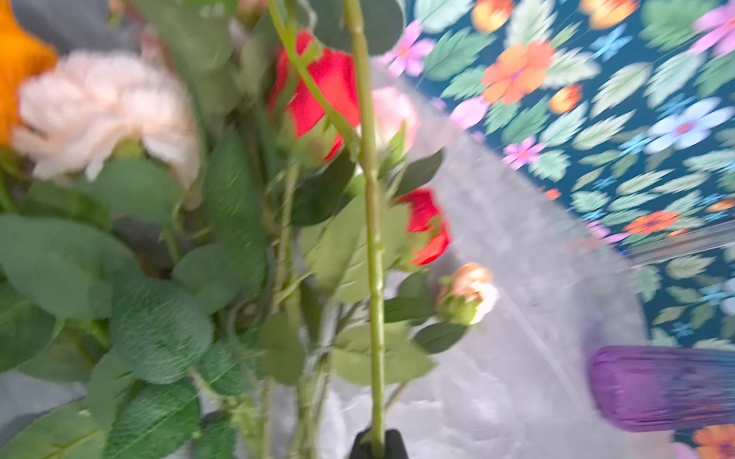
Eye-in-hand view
The z-distance from the camera to the spot at pixel (629, 67) is 38.6cm.
Between the spot at pixel (434, 229) and the spot at pixel (224, 406), the object deeper in the scene is the spot at pixel (434, 229).
Looking through the camera, the spot at pixel (33, 80) is about 13.2cm away.
The spot at pixel (636, 166) is at a depth of 52.2cm.
Between the spot at pixel (443, 291) and the spot at pixel (427, 38), the more distant from the lens is the spot at pixel (427, 38).
In the real scene, the spot at pixel (33, 80) and the spot at pixel (636, 166) are separated by 67.9cm, point to point.
Measured in 3D, the distance from the spot at pixel (427, 38) to the spot at pixel (629, 67) is 24.0cm.
